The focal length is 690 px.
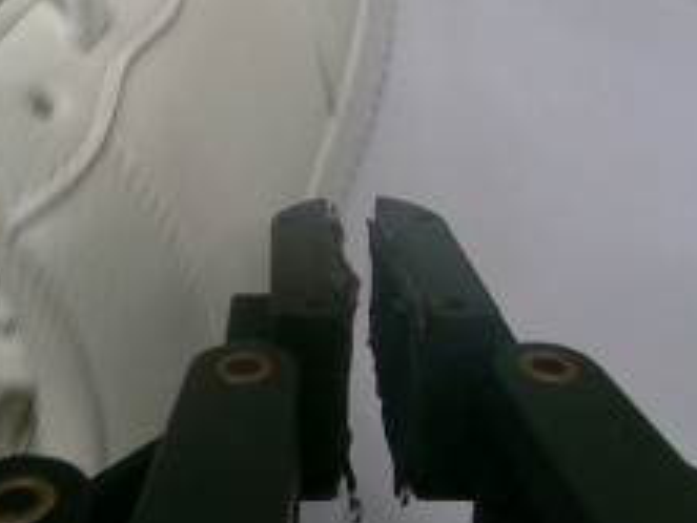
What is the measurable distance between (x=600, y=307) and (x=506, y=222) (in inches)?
1.20

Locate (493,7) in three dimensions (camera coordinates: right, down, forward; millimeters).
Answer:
(41, -73, 196)

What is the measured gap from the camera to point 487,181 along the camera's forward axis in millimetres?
183

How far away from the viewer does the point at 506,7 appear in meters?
0.195

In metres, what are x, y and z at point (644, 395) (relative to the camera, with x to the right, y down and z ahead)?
(0.068, 0.031, 0.166)

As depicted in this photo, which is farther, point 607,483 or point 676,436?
point 676,436

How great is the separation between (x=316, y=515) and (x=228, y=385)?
4.30 inches

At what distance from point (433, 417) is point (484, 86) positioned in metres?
0.132

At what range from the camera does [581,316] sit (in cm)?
17.2

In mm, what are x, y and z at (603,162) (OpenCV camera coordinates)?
(65, -26, 181)

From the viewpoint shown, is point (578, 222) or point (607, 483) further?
point (578, 222)

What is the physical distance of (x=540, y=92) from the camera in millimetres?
188

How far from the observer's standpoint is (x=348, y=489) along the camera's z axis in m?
0.168

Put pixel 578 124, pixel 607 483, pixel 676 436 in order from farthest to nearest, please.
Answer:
1. pixel 578 124
2. pixel 676 436
3. pixel 607 483

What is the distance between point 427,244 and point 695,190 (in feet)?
0.370

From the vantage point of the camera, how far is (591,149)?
7.16 inches

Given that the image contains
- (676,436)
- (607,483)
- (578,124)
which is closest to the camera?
(607,483)

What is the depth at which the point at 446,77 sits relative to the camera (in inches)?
7.56

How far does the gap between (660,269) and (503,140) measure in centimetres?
5.0

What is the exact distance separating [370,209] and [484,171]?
32 millimetres

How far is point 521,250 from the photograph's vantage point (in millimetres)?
178

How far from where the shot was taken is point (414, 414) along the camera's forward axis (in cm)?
8.0
